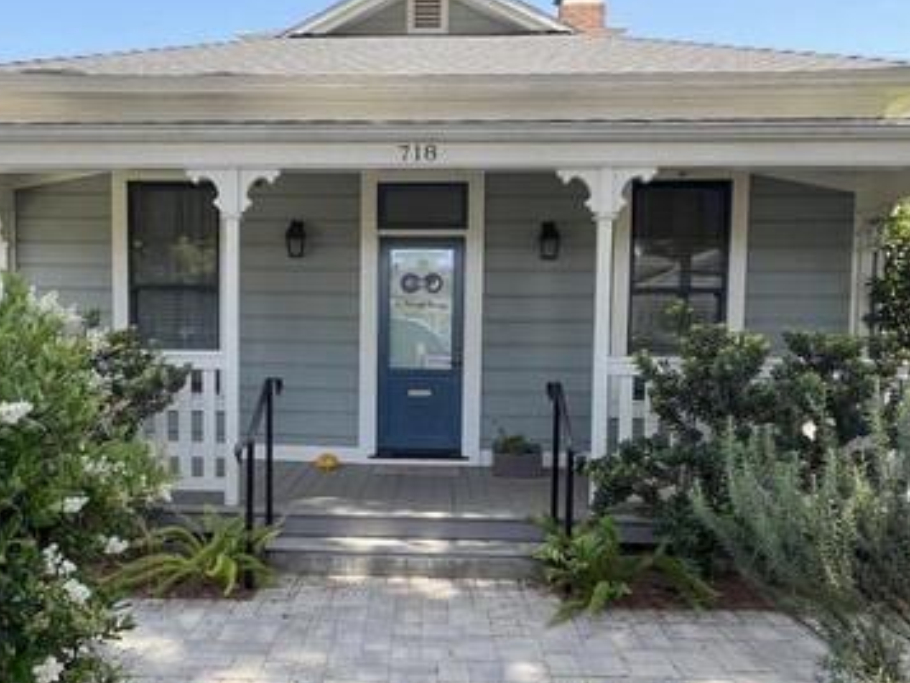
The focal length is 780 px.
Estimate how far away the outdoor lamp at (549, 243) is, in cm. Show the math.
Opposite edges: (549, 219), (549, 261)
Actual size ≈ 37.4 cm
Size in pixels = 261 − 219 = 42 px
Distance from the camera = focal length × actual size ÷ size in pixels = 780 × 37.4 ÷ 42 = 694.6 cm
